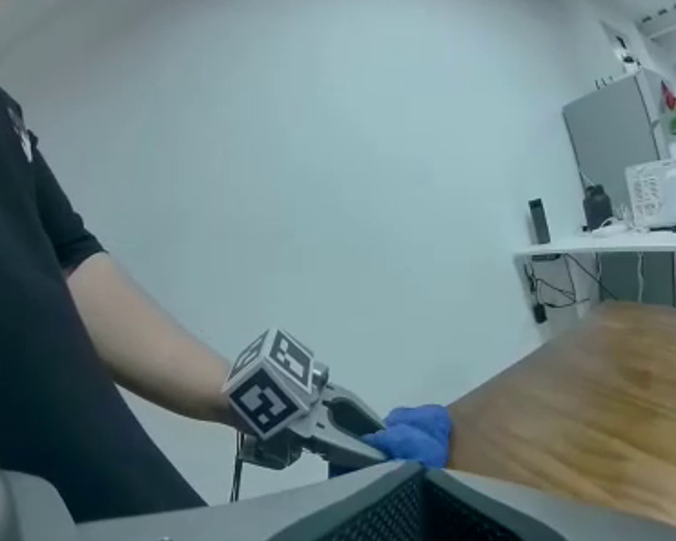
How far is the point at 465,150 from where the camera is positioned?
1144 millimetres

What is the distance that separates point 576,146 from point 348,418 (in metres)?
1.84

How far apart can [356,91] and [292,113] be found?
27.3 cm

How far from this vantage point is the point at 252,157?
106.2cm

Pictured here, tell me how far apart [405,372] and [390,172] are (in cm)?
83.3

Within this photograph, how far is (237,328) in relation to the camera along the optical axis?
3.386ft

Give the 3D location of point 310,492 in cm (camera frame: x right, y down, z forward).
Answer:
(-1.4, 7.2, 7.6)

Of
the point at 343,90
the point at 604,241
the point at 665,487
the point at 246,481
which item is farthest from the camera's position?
the point at 343,90

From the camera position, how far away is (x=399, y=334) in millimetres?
1089

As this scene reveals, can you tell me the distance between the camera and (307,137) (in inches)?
42.59

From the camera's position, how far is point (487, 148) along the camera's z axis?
1.16 meters

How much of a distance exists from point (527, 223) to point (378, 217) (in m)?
0.77

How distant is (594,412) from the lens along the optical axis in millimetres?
197

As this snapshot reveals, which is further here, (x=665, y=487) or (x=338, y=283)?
(x=338, y=283)

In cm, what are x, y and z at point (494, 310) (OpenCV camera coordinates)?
(72.1, 17.0, 113.3)

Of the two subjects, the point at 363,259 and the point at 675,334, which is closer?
the point at 675,334

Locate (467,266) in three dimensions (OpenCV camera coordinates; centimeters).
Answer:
(55.8, -3.1, 112.7)

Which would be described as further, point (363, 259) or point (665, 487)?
point (363, 259)

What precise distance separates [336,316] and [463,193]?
760mm

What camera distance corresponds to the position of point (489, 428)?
27.4 cm

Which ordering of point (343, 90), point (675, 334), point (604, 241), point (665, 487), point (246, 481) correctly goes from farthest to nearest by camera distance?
point (343, 90)
point (246, 481)
point (604, 241)
point (675, 334)
point (665, 487)

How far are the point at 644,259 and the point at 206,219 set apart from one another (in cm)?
201.4

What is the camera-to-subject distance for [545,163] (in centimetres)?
119.1
